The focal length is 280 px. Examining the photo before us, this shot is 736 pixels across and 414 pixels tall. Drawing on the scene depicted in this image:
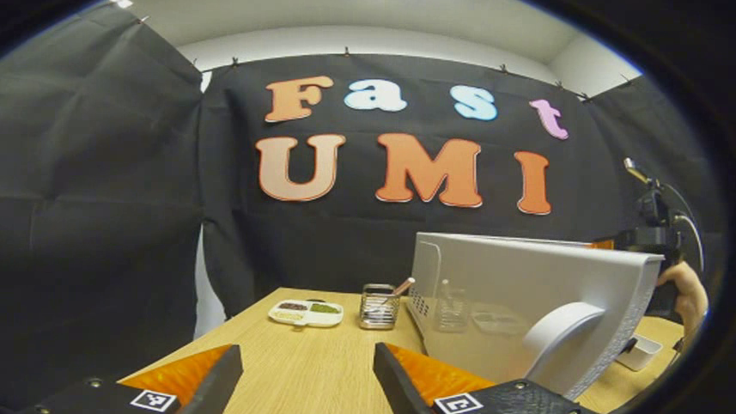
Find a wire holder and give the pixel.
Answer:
(378, 308)

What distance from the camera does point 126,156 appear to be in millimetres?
601

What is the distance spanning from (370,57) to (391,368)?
4.259ft

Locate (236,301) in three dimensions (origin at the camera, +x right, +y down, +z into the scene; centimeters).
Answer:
(-51.8, 43.0, 94.5)

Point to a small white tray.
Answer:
(637,351)

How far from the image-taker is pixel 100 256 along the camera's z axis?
0.461 m

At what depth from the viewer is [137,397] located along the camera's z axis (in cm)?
4.7

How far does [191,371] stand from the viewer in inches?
3.39

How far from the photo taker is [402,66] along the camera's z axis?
3.491 feet

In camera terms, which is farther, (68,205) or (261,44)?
(261,44)

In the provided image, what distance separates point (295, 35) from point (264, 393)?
1.667 m

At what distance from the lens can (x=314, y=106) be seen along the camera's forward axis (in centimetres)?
101.5

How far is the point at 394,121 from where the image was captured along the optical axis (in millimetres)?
981

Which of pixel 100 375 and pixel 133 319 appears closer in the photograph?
pixel 100 375

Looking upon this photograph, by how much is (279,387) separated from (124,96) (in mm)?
1033

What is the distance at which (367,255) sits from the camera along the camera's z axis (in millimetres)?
909

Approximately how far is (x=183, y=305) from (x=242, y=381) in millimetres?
768

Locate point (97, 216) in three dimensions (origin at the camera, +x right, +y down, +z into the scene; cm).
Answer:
(-70.6, -0.5, 46.6)

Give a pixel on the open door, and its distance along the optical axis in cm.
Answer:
[508,289], 24.6 cm

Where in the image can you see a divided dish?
(307,312)

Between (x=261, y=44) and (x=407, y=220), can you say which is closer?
(x=407, y=220)
